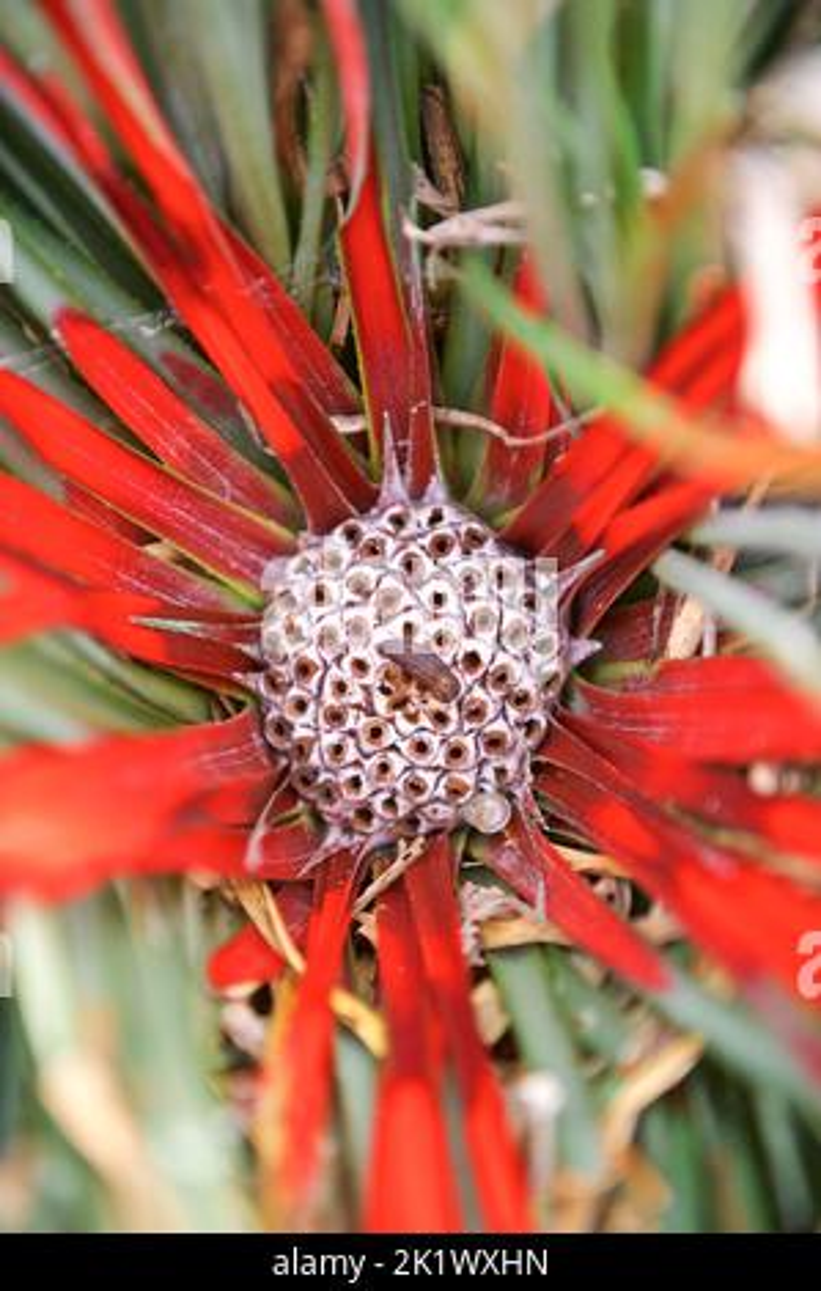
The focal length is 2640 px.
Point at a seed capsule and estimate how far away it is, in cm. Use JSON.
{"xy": [407, 674], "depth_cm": 45.2}
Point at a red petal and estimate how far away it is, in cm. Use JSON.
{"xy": [468, 1045], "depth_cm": 40.7}
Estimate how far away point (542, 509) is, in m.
0.45
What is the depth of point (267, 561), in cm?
46.7
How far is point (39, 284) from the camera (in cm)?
45.1
